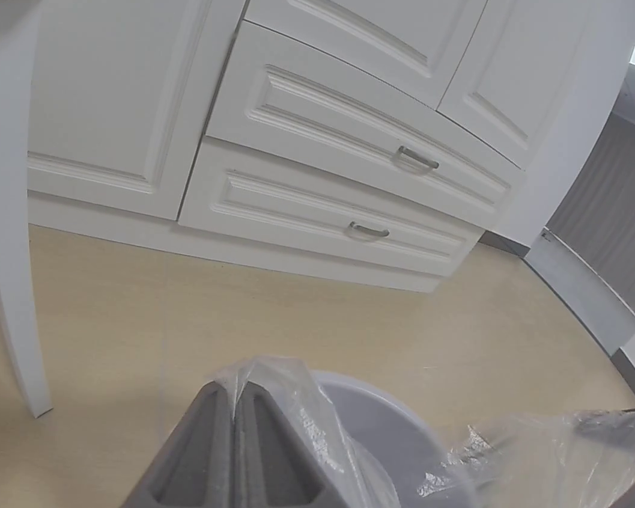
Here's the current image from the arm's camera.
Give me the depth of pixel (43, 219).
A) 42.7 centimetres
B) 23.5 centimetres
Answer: A) 42.7 centimetres
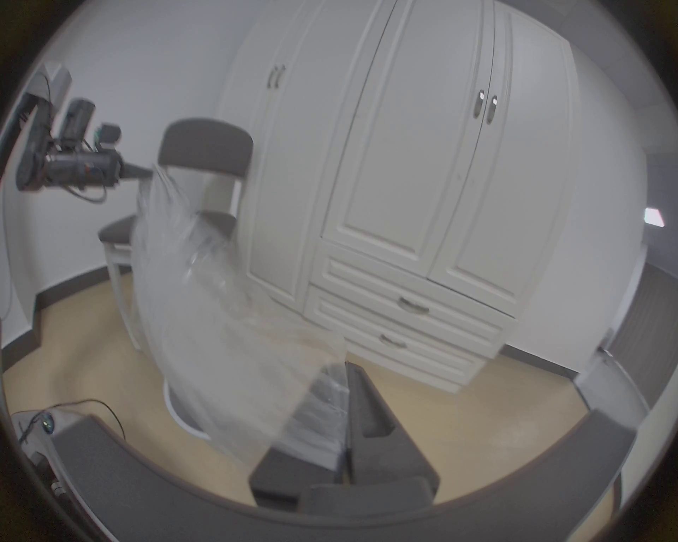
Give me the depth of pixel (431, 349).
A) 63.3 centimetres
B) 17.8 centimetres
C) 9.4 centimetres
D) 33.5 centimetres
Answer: A) 63.3 centimetres
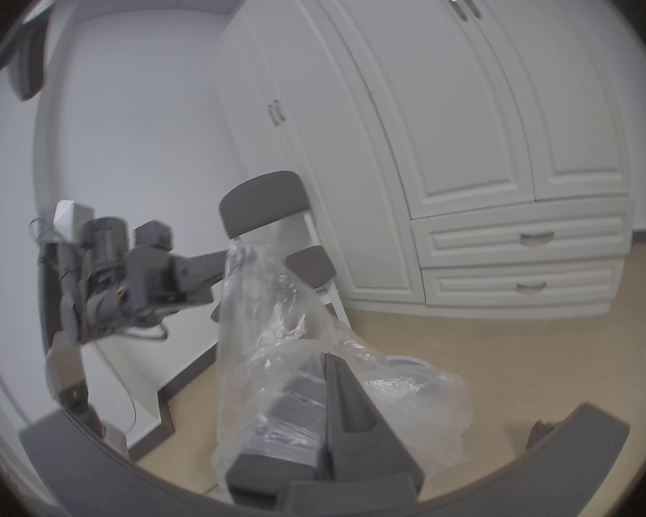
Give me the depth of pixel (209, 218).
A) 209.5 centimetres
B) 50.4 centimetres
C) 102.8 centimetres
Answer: C) 102.8 centimetres
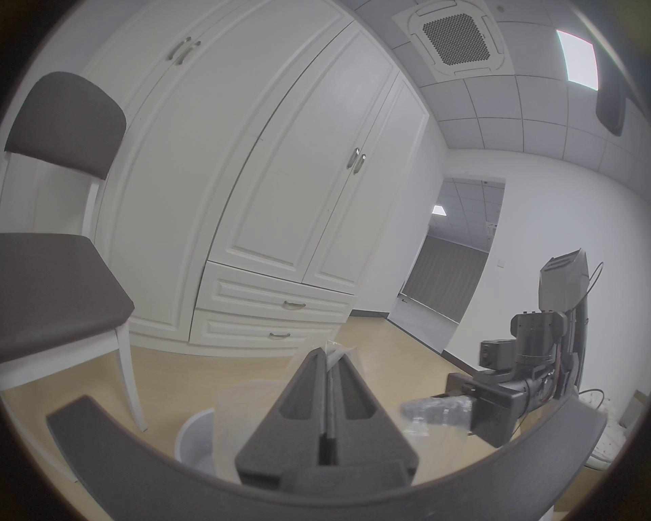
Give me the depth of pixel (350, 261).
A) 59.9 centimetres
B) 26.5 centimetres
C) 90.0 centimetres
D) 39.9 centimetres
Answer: C) 90.0 centimetres
